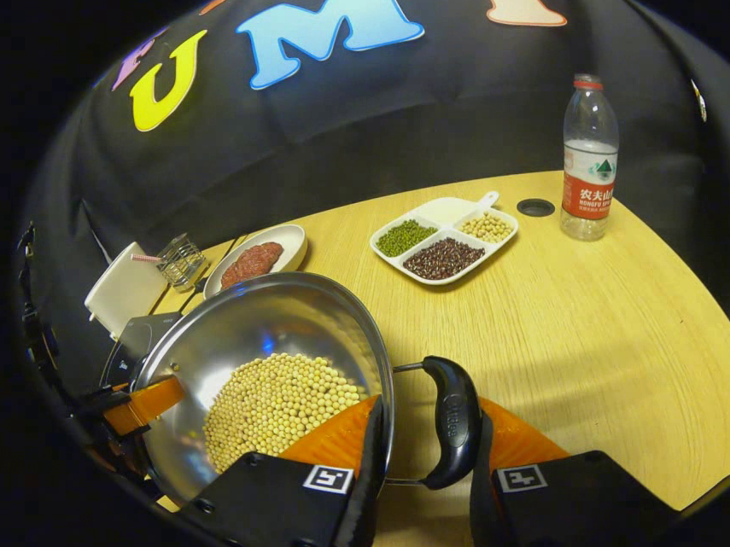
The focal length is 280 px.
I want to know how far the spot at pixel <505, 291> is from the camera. Approximately 24.7 cm.
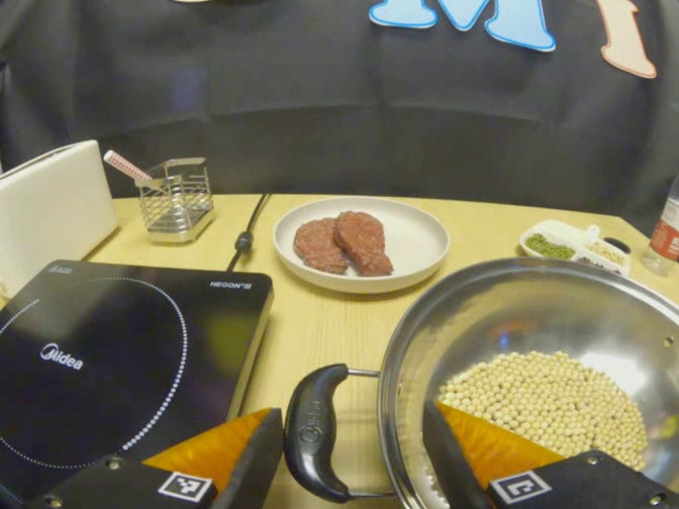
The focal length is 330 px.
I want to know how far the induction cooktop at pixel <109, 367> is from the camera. Approximately 16.3 cm.
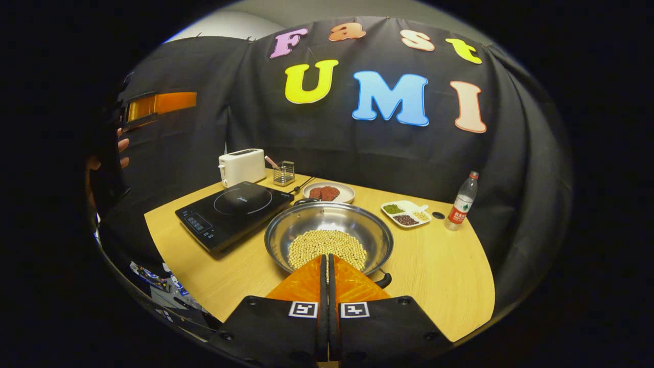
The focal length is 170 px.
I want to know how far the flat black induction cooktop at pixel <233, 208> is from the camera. Approximately 41.0 cm.
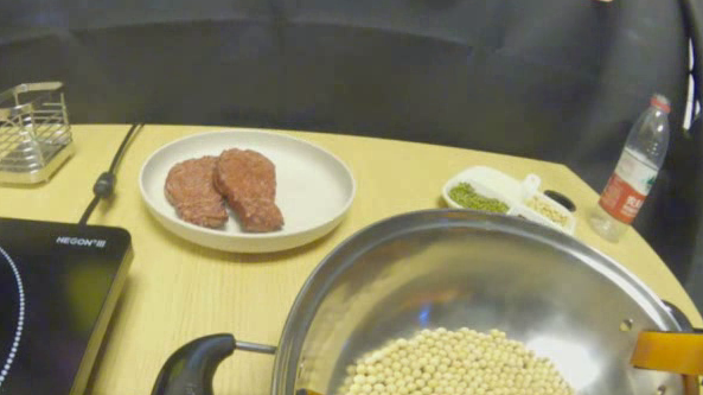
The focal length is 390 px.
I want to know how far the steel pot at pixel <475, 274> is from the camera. Approximately 26.1 cm.
